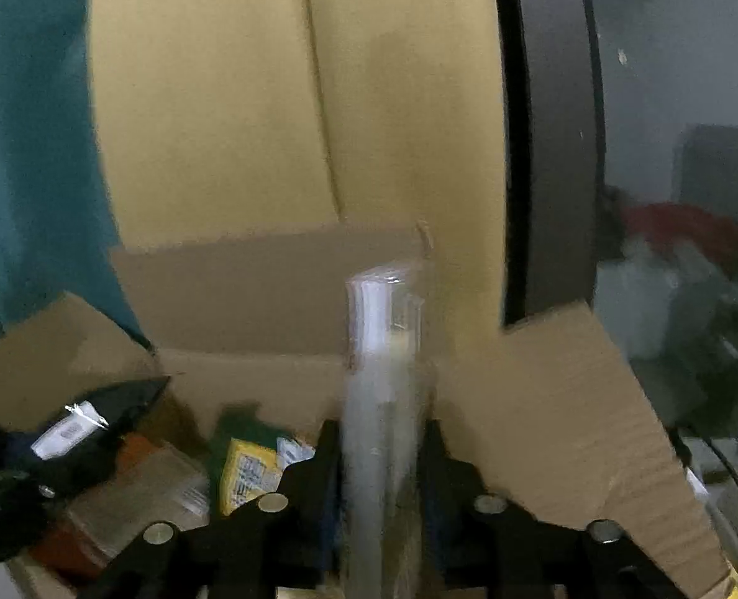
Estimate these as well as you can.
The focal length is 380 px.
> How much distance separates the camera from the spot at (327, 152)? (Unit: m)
Roughly 0.213 meters
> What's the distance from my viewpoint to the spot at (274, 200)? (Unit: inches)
Roughly 9.1 inches
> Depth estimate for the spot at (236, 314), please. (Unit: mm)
Roughly 285 millimeters
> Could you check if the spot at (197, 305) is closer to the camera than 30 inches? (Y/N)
Y
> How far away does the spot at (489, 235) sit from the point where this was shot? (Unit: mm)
Roughly 214 millimeters
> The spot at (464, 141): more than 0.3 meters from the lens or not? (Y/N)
N
